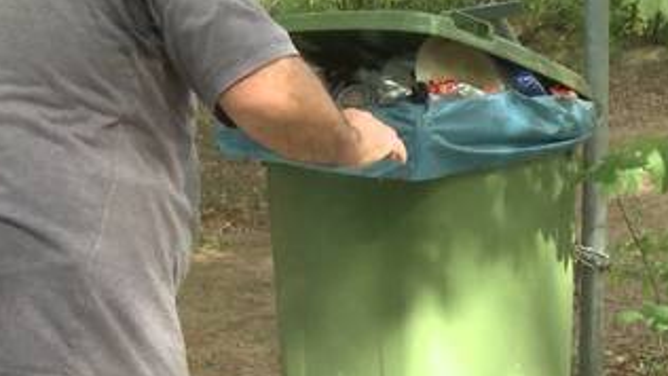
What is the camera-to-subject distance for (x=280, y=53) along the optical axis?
1759 millimetres

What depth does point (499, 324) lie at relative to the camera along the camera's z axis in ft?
8.61

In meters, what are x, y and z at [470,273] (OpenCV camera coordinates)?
(0.31, 0.20, 2.52)

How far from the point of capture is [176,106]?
196cm

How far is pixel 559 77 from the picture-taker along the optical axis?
266 centimetres

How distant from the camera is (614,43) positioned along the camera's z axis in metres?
10.3

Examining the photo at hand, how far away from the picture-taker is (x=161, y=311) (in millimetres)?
1928

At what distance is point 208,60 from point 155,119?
213 millimetres

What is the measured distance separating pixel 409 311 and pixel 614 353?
2311 millimetres

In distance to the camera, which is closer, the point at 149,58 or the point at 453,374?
the point at 149,58

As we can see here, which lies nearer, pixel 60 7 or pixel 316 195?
pixel 60 7

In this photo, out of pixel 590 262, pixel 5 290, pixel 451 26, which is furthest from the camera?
pixel 590 262

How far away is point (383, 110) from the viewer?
2320 millimetres

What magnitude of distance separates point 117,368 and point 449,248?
890 mm

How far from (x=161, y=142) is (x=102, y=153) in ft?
0.41

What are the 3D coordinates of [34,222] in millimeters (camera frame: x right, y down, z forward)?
(-481, 56, 1793)

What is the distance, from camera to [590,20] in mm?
3040

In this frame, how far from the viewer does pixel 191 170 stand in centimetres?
207

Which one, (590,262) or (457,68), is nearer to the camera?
(457,68)

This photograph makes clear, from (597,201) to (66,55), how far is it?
1770 mm

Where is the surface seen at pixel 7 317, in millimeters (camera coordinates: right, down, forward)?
(-526, 210, 1795)

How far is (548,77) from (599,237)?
27.1 inches

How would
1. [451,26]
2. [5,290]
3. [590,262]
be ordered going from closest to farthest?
[5,290] → [451,26] → [590,262]
